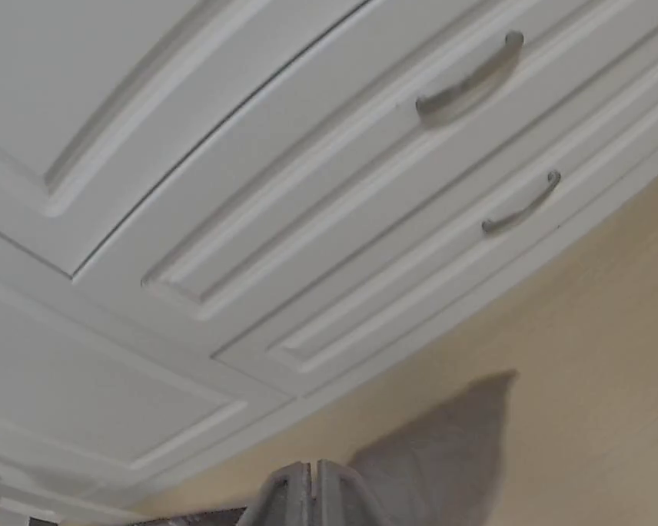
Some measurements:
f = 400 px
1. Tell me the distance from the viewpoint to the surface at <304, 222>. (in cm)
~36.5 cm
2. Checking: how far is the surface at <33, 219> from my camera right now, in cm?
~29.4 cm
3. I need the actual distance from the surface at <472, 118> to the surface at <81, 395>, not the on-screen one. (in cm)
~56.3 cm
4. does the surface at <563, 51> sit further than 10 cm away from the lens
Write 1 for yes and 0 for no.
1
